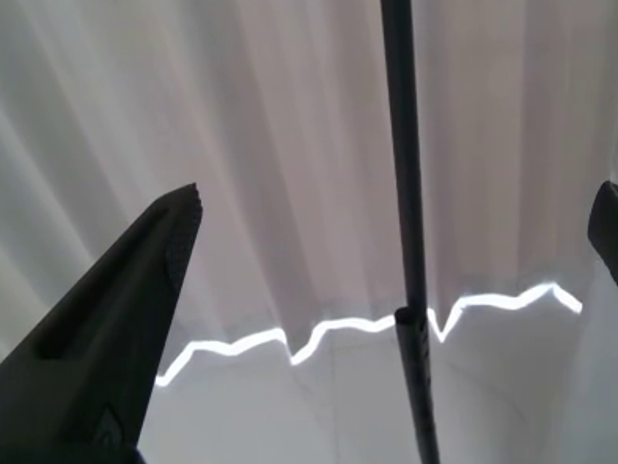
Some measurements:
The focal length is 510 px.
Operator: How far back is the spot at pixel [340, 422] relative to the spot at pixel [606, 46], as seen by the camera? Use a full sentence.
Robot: The front-to-back separation from the spot at pixel [606, 46] back to the spot at pixel [340, 422] is 22.9 centimetres.
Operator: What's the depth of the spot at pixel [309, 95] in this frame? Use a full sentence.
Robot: The spot at pixel [309, 95] is at a depth of 100.7 centimetres.
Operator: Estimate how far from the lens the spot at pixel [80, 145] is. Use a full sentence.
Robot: Looking through the camera, the spot at pixel [80, 145] is about 103.5 centimetres away.
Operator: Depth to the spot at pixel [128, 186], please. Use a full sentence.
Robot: The scene depth at the spot at pixel [128, 186] is 110.3 centimetres.
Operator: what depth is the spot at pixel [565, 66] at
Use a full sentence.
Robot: Looking through the camera, the spot at pixel [565, 66] is about 96.9 centimetres away.
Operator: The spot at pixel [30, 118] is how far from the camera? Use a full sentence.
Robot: Along the camera's viewing axis, the spot at pixel [30, 118] is 98.1 centimetres out.
